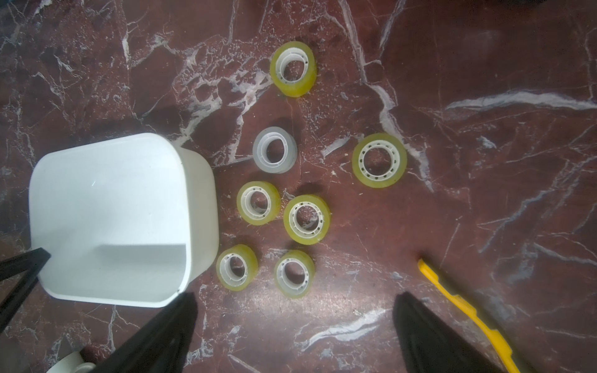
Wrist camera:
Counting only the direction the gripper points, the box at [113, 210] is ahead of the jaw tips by 19.8 centimetres.
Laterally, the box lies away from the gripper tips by 27.2 centimetres to the left.
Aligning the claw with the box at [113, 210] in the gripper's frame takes 27.2 centimetres to the left and 8.4 centimetres down.
